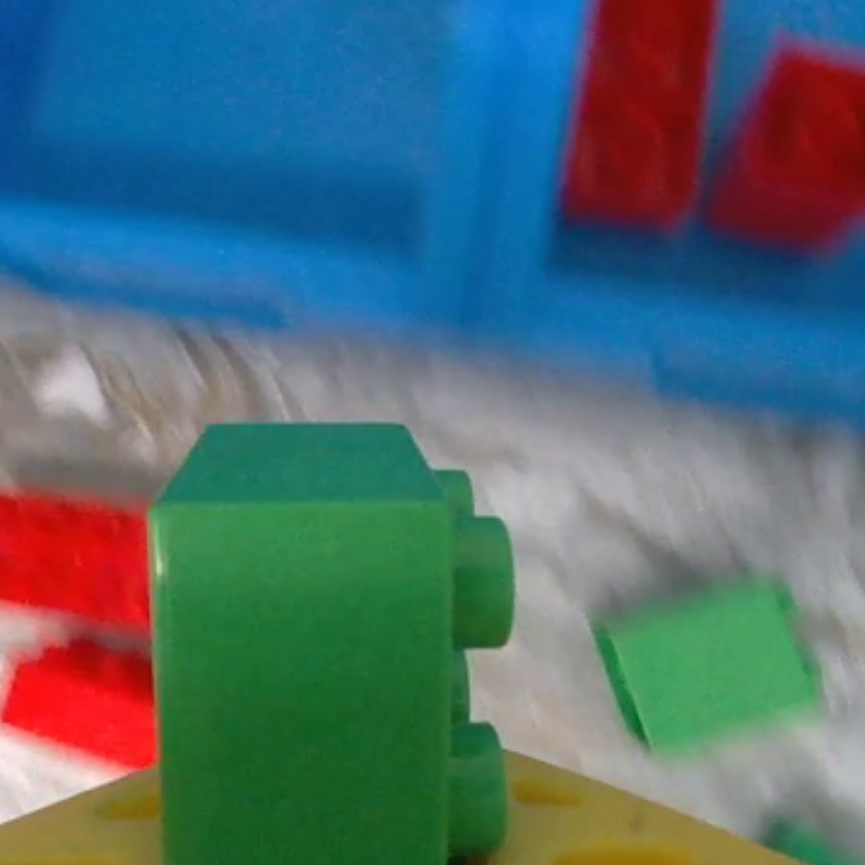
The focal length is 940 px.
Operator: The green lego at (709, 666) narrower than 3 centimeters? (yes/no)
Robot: no
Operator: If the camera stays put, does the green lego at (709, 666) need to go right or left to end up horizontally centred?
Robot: left
